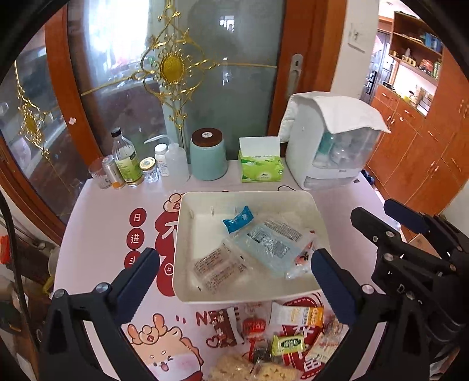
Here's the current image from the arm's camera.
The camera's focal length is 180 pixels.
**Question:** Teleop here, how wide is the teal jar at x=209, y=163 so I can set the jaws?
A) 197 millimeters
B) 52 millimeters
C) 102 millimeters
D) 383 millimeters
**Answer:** C

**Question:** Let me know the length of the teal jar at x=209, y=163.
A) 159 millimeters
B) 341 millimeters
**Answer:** A

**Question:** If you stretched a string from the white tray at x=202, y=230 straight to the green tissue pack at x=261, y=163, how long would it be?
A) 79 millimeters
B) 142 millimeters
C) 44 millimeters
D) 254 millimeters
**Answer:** D

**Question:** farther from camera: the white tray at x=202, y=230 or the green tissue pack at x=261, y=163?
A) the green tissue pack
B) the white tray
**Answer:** A

